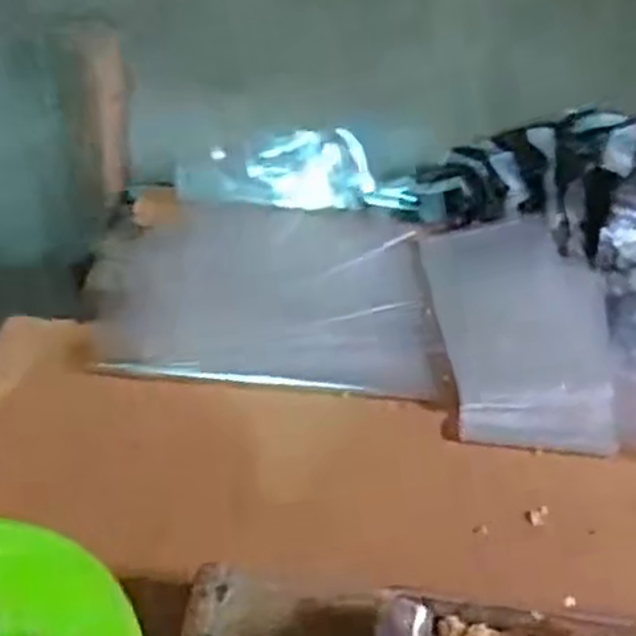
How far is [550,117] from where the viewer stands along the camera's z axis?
0.75 meters

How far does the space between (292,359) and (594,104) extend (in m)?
0.33

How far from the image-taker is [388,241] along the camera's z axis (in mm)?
792

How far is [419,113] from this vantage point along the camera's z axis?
771 mm

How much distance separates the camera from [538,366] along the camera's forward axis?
0.68 metres

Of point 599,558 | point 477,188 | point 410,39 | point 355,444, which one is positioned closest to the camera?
point 599,558

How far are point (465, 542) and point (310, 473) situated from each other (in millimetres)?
120

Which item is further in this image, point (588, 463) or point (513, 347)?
point (513, 347)

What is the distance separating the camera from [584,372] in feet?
2.19

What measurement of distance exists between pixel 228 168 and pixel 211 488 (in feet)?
1.08

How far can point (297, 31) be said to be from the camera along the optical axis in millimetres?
732

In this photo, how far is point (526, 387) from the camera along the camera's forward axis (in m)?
0.67

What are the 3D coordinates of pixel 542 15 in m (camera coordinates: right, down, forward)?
(0.175, -0.236, 0.700)

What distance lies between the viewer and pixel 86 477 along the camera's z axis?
2.029 feet

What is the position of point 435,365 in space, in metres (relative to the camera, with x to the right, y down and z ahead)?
(0.092, 0.037, 0.695)

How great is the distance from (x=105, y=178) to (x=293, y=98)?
19.8 centimetres

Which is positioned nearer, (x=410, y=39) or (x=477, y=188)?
(x=410, y=39)

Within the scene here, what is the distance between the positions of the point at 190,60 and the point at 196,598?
45.6 centimetres

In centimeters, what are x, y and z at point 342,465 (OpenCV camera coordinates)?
(1.8, 10.7, 63.5)

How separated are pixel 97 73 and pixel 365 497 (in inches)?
17.12

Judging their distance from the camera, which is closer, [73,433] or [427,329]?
[73,433]

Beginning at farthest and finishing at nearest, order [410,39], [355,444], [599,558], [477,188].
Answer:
[477,188]
[410,39]
[355,444]
[599,558]

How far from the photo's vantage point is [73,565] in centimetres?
48.9
